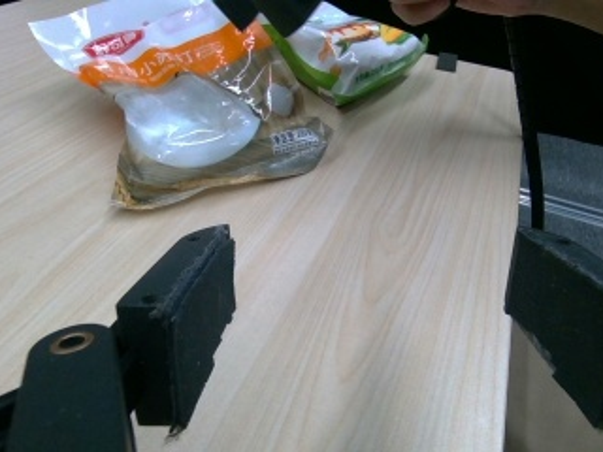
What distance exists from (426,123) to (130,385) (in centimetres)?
31.8

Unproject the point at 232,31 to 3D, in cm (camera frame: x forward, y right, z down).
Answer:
(32.0, -5.2, -15.1)

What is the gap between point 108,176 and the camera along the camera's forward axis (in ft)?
0.904

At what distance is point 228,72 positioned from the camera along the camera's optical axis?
0.299 meters

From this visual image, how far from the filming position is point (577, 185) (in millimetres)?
1326

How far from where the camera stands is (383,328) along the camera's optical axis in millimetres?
193

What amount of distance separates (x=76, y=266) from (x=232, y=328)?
9.2cm

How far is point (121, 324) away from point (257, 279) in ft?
0.471

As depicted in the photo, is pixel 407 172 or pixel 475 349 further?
pixel 407 172

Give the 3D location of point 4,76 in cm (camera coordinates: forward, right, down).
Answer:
(37.4, -25.5, -13.0)

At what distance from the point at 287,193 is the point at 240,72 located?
0.102 metres

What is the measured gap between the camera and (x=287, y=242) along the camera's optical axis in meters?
0.234

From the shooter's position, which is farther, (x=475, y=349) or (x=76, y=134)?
(x=76, y=134)

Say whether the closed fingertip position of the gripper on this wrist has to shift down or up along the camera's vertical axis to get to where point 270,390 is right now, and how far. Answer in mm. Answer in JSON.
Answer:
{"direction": "down", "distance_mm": 61}

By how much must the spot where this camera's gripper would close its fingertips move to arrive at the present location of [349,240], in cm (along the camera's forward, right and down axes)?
(12.3, 0.9, 0.1)

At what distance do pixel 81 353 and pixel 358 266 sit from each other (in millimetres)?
170

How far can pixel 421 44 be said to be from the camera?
0.367m

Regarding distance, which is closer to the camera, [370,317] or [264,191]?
[370,317]

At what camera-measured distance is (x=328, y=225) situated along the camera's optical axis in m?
0.244

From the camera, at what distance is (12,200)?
25.7 cm

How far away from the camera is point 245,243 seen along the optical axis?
0.763ft

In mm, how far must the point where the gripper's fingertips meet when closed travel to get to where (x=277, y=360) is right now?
92

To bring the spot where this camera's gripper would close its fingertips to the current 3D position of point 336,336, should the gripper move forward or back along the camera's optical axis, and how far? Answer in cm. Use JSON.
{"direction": "forward", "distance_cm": 7.8}

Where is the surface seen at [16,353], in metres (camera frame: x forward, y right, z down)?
(0.185, -0.122, 0.054)

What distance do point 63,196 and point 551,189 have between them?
1441 millimetres

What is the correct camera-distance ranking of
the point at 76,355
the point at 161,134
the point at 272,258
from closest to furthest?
1. the point at 76,355
2. the point at 272,258
3. the point at 161,134

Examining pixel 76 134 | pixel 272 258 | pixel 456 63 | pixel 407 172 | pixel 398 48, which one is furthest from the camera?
pixel 456 63
